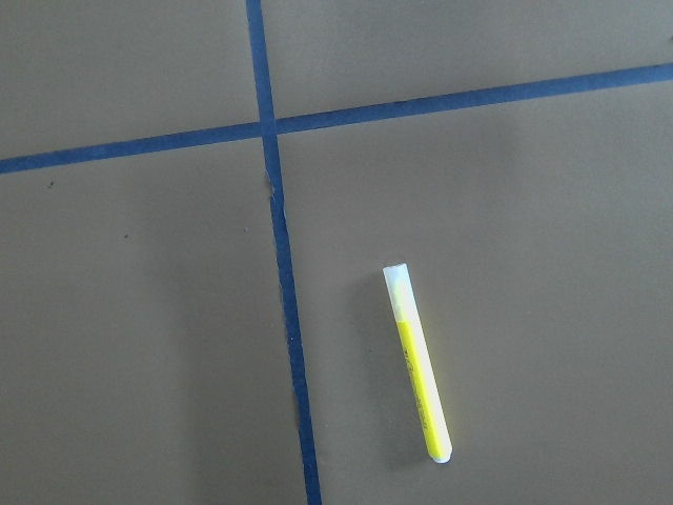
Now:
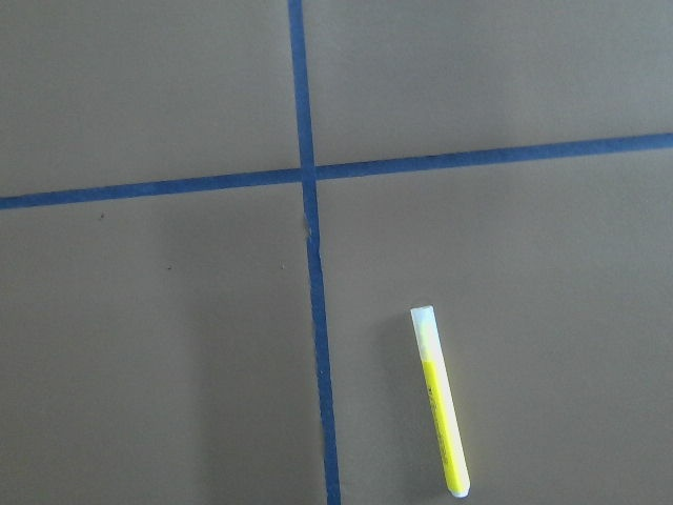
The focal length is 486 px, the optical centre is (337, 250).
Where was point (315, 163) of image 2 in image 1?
[276, 116]
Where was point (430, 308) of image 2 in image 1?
[404, 266]
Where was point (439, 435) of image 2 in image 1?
[417, 398]
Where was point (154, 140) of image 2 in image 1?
[102, 99]
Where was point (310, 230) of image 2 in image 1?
[273, 189]
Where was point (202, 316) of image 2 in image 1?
[163, 285]
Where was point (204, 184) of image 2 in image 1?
[158, 144]
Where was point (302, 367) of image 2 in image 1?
[271, 334]
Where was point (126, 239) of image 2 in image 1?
[79, 207]
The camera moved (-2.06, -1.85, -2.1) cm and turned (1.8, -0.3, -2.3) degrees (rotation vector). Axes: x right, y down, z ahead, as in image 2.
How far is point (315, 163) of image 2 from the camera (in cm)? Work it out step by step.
Same point in image 1: (276, 116)
Lens distortion: small
With the camera's turn undone = (276, 116) rotated by (-1.8, 0.3, 2.3) degrees = (284, 130)
Shift in y = 130 − 163 = -33 px
Pixels from centre = 130 − 250 = -120 px
Depth = (focal length × move down − pixels from centre × move ahead) / shift = (486 × (-1.85) − (-120) × (-2.1)) / (-33) = (-899.1 − 252) / (-33) = -1151.1 / (-33) = 34.9 cm
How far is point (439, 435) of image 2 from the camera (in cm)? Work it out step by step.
Same point in image 1: (417, 398)
Lens distortion: small
With the camera's turn undone = (417, 398) rotated by (-1.8, 0.3, 2.3) degrees = (414, 418)
Shift in x = 414 − 439 = -25 px
Pixels from centre = 414 − 337 = 77 px
Depth = (focal length × move right − pixels from centre × move ahead) / shift = (486 × (-2.06) − 77 × (-2.1)) / (-25) = (-1001.16 − (-161.7)) / (-25) = -839.46 / (-25) = 33.6 cm
